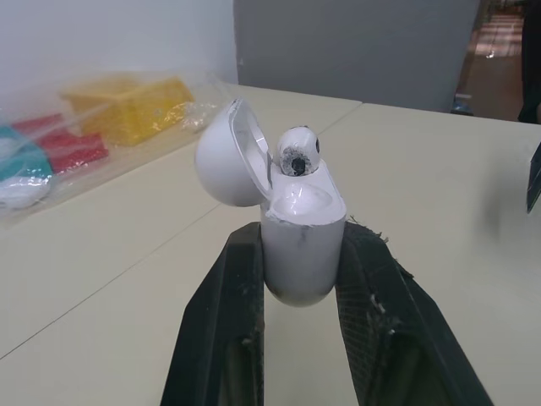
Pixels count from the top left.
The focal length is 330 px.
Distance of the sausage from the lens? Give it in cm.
Not in frame.
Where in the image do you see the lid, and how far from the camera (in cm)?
(226, 156), 7.2 cm
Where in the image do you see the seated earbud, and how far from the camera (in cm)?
(297, 151), 7.9 cm
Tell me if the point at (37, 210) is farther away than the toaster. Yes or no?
No toaster in this image.
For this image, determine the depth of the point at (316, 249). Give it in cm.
7.3 cm.
